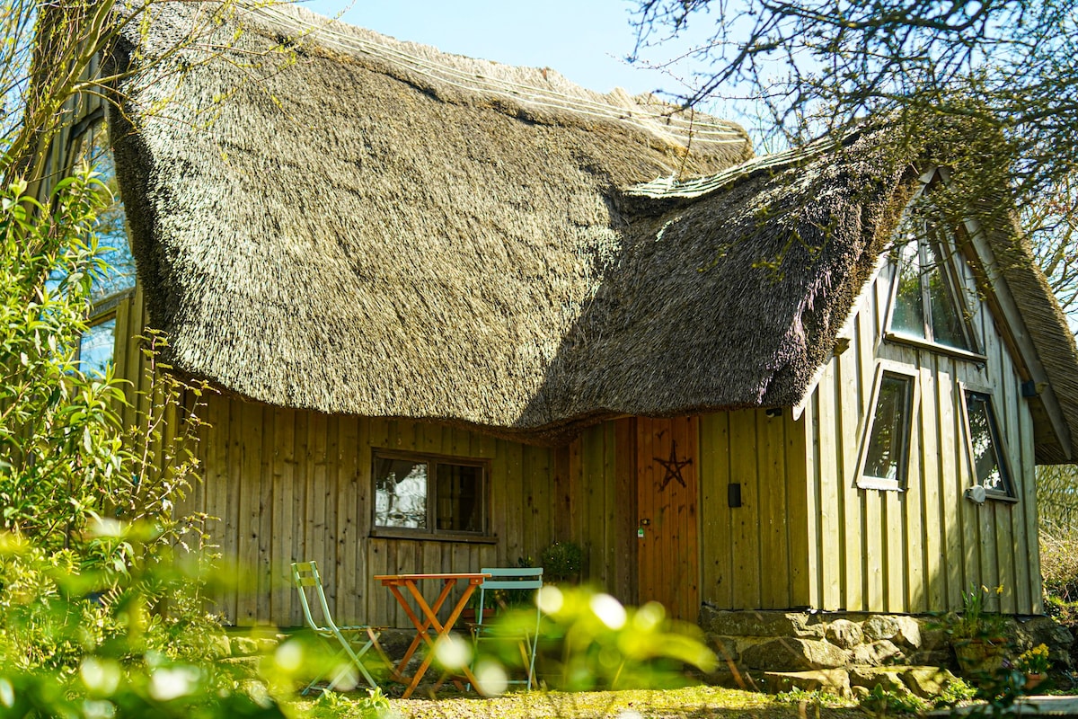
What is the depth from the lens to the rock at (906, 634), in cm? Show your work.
Opposite edges: (907, 615), (907, 647)
Real span parallel to the image plane ≈ 25.3 cm
Span in pixels = 647 − 615 = 32 px
Focal length ≈ 1040 px
Depth = focal length × real span ÷ span in pixels = 1040 × 25.3 ÷ 32 = 822.2 cm
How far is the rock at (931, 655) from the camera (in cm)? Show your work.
Opposite edges: (908, 656), (954, 656)
Real span parallel to the image plane ≈ 36.8 cm
Span in pixels = 954 − 908 = 46 px
Depth = focal length × real span ÷ span in pixels = 1040 × 36.8 ÷ 46 = 832.0 cm
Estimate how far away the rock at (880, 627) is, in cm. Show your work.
Opposite edges: (862, 627), (899, 627)
Real span parallel to the image plane ≈ 28.9 cm
Span in pixels = 899 − 862 = 37 px
Depth = focal length × real span ÷ span in pixels = 1040 × 28.9 ÷ 37 = 812.3 cm
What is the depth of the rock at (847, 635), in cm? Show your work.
Opposite edges: (825, 634), (863, 634)
Real span parallel to the image plane ≈ 28.9 cm
Span in pixels = 863 − 825 = 38 px
Depth = focal length × real span ÷ span in pixels = 1040 × 28.9 ÷ 38 = 790.9 cm
